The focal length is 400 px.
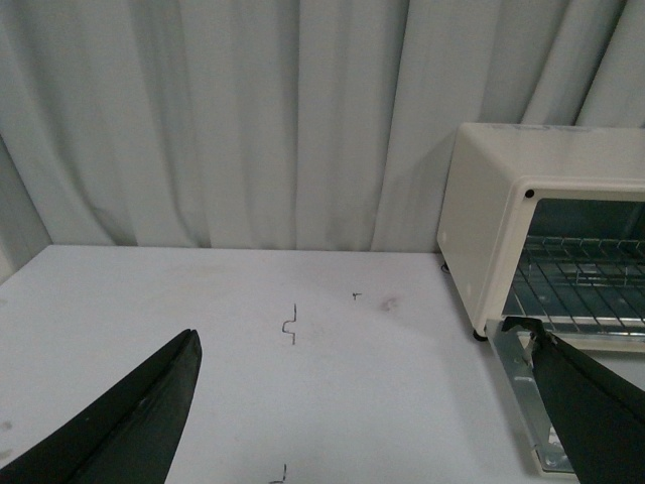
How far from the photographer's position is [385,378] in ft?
1.384

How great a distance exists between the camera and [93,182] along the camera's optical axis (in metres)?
0.570

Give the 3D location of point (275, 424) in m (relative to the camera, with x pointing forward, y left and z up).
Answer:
(0.372, 0.043, -0.163)

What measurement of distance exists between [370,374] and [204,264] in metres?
0.296

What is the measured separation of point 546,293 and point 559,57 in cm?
27.5

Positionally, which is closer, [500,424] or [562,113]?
[500,424]

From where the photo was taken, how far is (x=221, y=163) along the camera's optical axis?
0.537 meters

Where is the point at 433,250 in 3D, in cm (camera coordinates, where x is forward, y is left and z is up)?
(61.8, -17.2, -0.4)

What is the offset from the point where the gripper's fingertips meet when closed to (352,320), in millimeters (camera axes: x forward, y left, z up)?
(396, -28, -68)

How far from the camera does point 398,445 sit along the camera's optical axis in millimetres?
358

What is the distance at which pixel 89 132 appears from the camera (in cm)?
52.8

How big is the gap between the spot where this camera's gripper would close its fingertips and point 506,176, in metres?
0.322

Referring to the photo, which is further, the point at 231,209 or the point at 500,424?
the point at 231,209

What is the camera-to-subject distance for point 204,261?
593 mm

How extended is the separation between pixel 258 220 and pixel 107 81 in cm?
25.6

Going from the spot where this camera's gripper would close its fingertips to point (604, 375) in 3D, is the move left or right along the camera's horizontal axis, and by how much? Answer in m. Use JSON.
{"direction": "right", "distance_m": 0.048}

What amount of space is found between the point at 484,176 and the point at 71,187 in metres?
0.548

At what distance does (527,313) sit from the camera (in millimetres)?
434

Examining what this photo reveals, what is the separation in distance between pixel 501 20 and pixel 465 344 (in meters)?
0.368

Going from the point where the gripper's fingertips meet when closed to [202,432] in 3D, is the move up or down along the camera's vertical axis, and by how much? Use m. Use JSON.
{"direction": "down", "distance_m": 0.146}

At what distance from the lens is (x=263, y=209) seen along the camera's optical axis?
581 mm

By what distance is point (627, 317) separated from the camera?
1.439ft

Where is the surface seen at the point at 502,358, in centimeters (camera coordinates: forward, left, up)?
(37.7, -17.0, -10.4)

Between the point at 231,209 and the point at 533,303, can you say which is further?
the point at 231,209

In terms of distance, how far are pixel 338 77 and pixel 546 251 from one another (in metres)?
0.364
